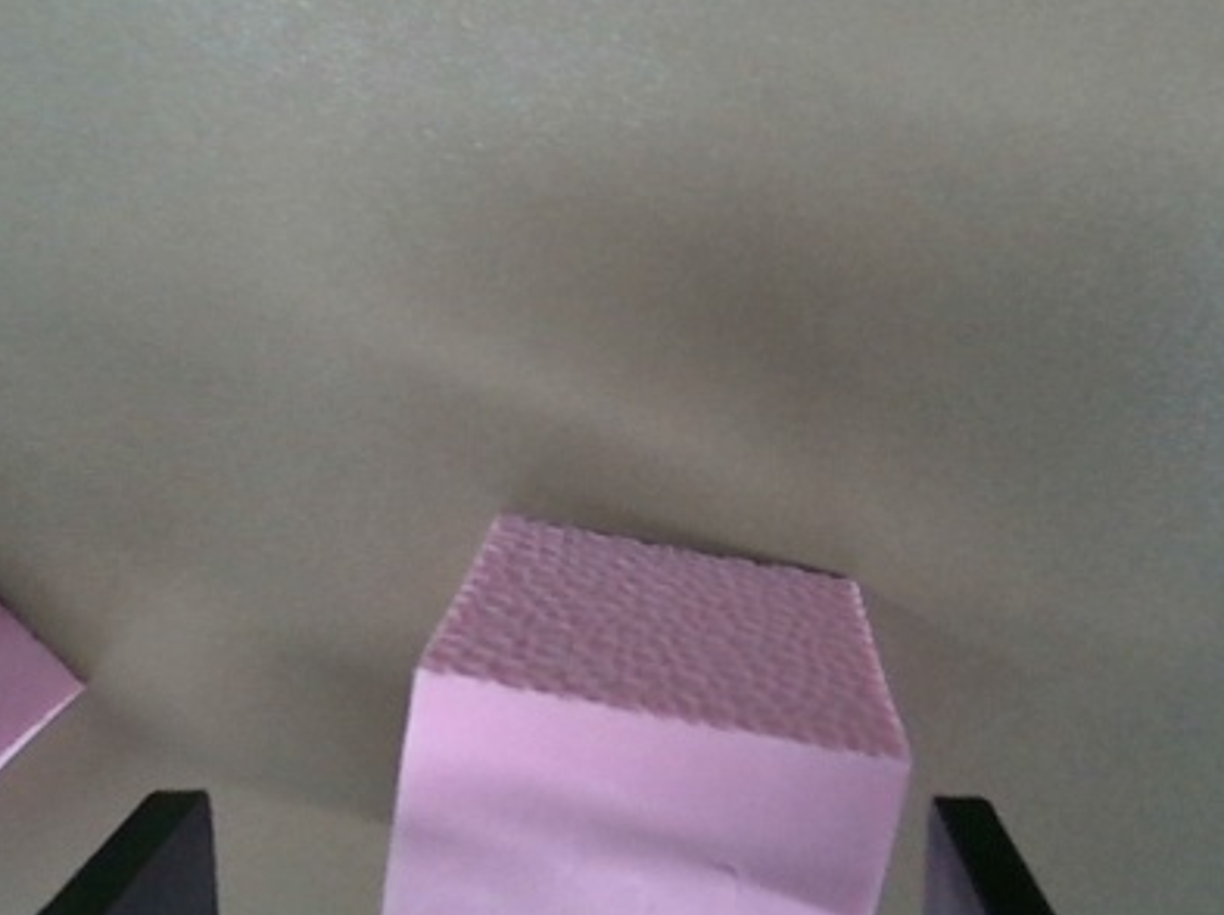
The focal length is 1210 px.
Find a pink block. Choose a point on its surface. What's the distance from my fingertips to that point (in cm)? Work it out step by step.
Where the fingertips would meet: pixel (569, 864), depth ≈ 16.4 cm
Pink block: pixel (652, 767), depth ≈ 14.5 cm
Ahead = object depth − fingertip depth = 14.5 − 16.4 = -1.9 cm
Right of the fingertips ≈ 1.1 cm
Down from the fingertips ≈ -1.9 cm
Straight-line distance = √(ahead² + right² + down²) = √((-1.9)² + 1.1² + (-1.9)²) = 2.9 cm
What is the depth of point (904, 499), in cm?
19.7
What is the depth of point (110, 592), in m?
0.208
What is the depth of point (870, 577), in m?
0.200
